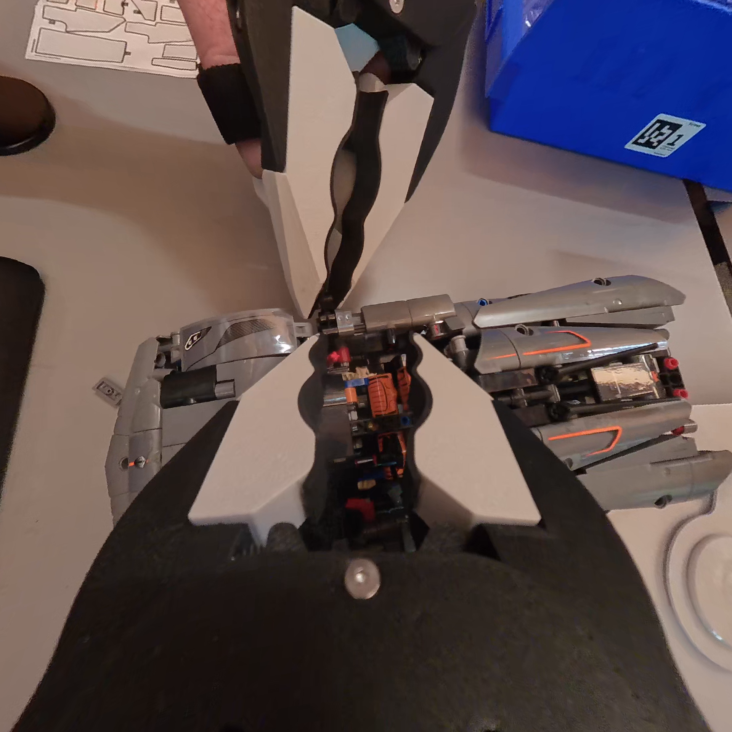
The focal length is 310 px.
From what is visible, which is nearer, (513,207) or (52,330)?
(52,330)

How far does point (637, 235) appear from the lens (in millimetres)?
262

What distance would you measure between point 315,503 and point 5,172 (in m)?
0.296

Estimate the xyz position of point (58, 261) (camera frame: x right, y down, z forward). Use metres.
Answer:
(-0.189, -0.064, 0.188)

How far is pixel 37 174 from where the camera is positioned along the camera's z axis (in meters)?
0.199

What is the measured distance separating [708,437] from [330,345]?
0.278m

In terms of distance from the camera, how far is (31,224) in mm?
191

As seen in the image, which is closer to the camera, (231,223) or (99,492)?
(99,492)

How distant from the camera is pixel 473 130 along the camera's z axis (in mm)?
264

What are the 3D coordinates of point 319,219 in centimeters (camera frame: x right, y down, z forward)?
(-1.8, -5.8, 12.2)

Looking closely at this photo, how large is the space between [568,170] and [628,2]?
105mm

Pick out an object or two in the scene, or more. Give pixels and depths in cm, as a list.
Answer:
- sticker sheet [111,43]: 23.1 cm
- pale table [138,237]: 19.9 cm

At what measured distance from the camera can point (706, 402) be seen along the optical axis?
0.757 feet

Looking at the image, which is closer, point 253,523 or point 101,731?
point 101,731

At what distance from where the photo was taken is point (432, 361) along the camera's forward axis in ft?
0.363

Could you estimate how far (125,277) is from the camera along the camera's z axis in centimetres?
19.2

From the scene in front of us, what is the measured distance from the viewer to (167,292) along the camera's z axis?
0.193 metres

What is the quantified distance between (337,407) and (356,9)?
0.461 ft
